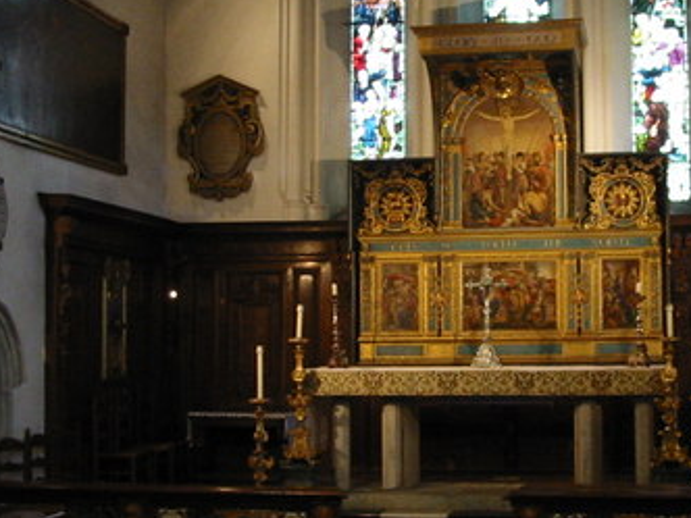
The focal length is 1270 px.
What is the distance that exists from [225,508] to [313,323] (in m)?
5.95

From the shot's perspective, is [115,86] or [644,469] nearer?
[644,469]

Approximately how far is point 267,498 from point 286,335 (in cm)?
605

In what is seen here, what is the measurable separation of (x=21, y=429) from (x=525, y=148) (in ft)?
18.3

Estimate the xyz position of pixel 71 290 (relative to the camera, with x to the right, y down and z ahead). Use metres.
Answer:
(-2.47, 0.28, 11.81)

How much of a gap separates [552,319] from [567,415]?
107 cm

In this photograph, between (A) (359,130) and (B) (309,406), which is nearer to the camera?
(B) (309,406)

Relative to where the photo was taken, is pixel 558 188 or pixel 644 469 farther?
pixel 558 188

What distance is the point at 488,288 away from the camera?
12365 millimetres

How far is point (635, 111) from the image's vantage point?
45.8 ft

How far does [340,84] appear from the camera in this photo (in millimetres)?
14761

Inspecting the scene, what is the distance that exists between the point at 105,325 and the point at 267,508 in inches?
189

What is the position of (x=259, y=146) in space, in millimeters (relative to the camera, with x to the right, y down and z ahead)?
(-964, -1264, 14465)

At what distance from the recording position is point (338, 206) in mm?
14541

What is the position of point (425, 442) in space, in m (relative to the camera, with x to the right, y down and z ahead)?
(0.84, 1.92, 13.32)

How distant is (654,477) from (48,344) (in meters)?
5.36

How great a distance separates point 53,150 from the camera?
38.4 feet

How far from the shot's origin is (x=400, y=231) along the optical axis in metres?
13.1

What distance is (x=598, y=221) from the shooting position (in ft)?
41.8

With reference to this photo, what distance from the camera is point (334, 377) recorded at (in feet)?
36.5

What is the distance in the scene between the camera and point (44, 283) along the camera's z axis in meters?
11.4
